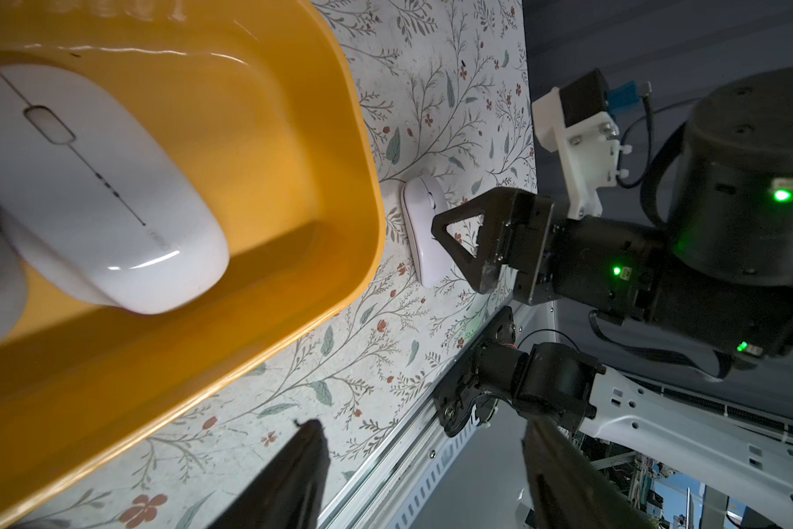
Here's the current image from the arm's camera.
In the gripper's own frame, where vertically is the glossy white mouse seen at 105,193 compared with the gripper's line of pointing?
a. down by 57 mm b. up by 57 mm
b

If we only count the gripper's forward direction, how far is the glossy white mouse seen at 105,193 from the fingertips?
a. 62 mm b. 30 mm c. 14 mm
a

Please report the left/right offset of the glossy white mouse seen at 105,193 from the gripper.
a. right by 134 mm b. left by 134 mm
b

